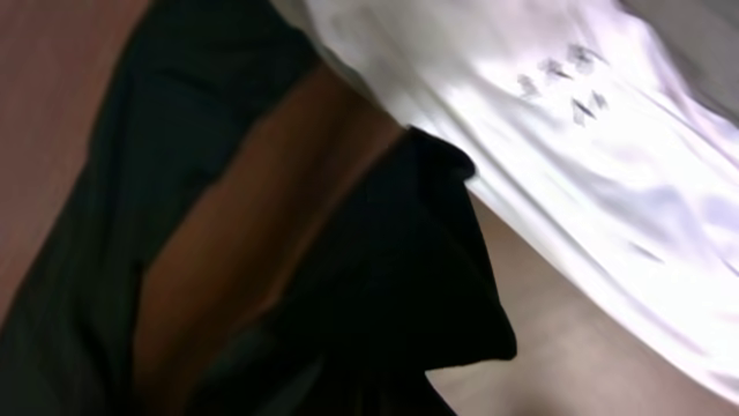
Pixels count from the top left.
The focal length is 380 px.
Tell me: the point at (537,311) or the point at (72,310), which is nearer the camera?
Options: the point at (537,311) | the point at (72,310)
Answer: the point at (537,311)
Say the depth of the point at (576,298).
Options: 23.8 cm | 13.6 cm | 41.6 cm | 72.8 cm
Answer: 23.8 cm
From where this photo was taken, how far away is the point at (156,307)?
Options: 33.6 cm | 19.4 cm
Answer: 33.6 cm
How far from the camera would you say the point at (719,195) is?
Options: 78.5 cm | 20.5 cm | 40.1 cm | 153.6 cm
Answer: 20.5 cm
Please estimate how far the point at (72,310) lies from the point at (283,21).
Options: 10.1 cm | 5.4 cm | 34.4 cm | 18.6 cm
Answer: 34.4 cm
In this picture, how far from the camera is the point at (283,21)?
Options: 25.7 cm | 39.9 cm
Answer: 25.7 cm
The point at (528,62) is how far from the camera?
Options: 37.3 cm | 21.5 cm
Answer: 21.5 cm
